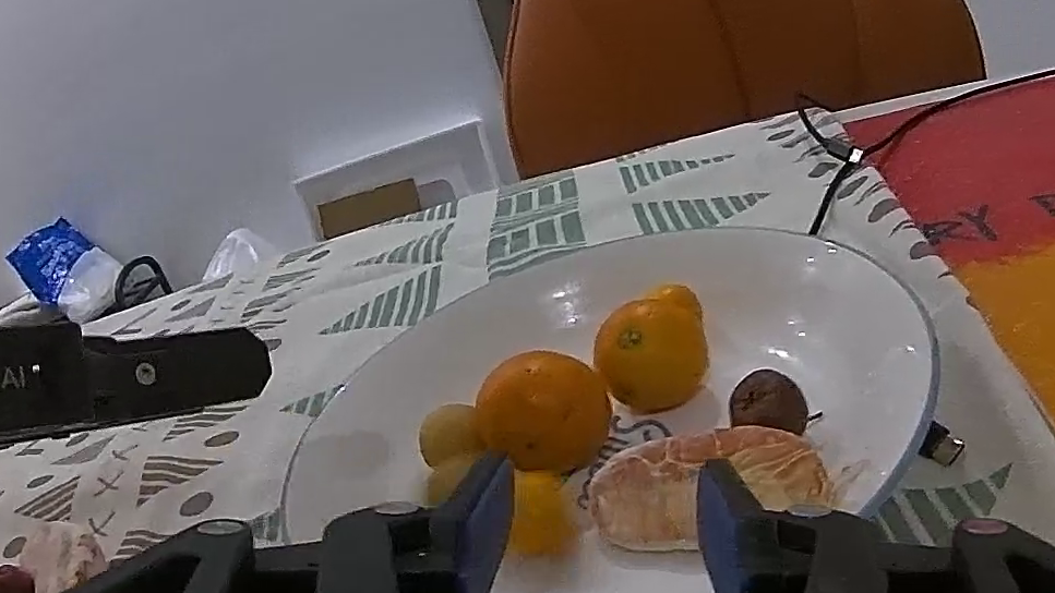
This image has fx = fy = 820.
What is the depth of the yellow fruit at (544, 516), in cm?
25.0
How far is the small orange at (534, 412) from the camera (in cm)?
27.3
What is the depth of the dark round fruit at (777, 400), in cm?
25.2
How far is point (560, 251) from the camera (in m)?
0.449
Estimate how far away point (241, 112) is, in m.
1.772
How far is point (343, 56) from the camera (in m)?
1.730
